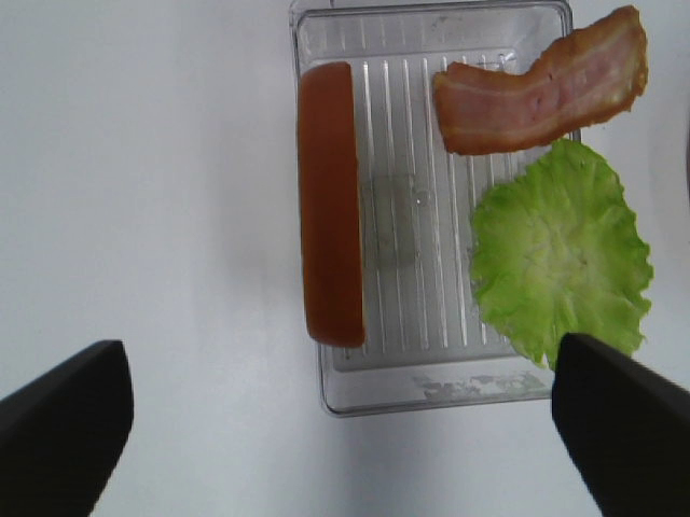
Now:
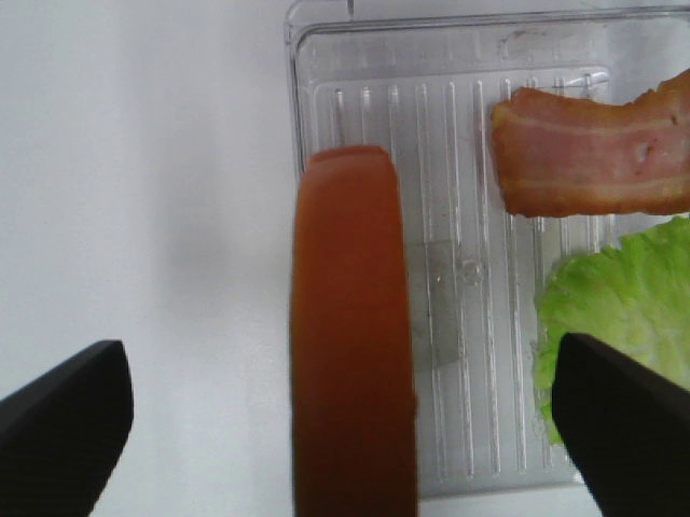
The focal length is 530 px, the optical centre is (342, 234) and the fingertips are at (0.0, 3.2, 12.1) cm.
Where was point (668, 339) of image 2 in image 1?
[557, 231]
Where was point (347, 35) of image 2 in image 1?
[330, 18]
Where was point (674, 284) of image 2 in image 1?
[557, 191]
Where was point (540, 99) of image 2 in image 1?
[467, 70]
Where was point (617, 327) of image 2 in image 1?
[526, 232]
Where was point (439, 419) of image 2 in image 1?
[402, 305]
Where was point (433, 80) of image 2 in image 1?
[393, 58]
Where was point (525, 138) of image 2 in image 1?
[457, 97]
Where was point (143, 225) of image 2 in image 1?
[192, 161]
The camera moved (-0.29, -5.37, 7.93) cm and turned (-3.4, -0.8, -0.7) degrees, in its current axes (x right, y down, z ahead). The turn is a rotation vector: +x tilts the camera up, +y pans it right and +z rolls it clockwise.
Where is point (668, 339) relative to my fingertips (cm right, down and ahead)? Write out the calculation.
In image 1: (557, 231)
Lens distortion: small
With the camera's turn undone = (557, 231) rotated by (3.4, 0.8, 0.7) degrees = (566, 202)
Parallax in y = 202 - 339 = -137 px
Pixels from centre = 202 - 234 = -32 px
Depth = (focal length × move down - pixels from centre × move ahead) / parallax = (530 × (-5.37) - (-32) × 7.93) / (-137) = (-2846.1 - (-253.76)) / (-137) = -2592.34 / (-137) = 18.9 cm
Right of the camera ≈ 11.4 cm
Down from the camera ≈ 3.7 cm
Offset = (right, down, depth) - fingertips = (11.4, 3.7, 18.9) - (0.0, 3.2, 12.1) = (11.4, 0.5, 6.8) cm
Is that point where the fingertips would close? no
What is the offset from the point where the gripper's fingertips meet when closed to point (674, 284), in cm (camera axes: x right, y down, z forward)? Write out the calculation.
In image 1: (557, 191)
Lens distortion: small
With the camera's turn undone = (557, 191) rotated by (3.4, 0.8, 0.7) degrees = (568, 162)
Parallax in y = 162 - 284 = -122 px
Pixels from centre = 162 - 234 = -72 px
Depth = (focal length × move down - pixels from centre × move ahead) / parallax = (530 × (-5.37) - (-72) × 7.93) / (-122) = (-2846.1 - (-570.96)) / (-122) = -2275.14 / (-122) = 18.6 cm
Right of the camera ≈ 11.4 cm
Down from the camera ≈ 1.7 cm
Offset = (right, down, depth) - fingertips = (11.4, 1.7, 18.6) - (0.0, 3.2, 12.1) = (11.4, -1.5, 6.5) cm
Is that point where the fingertips would close? no
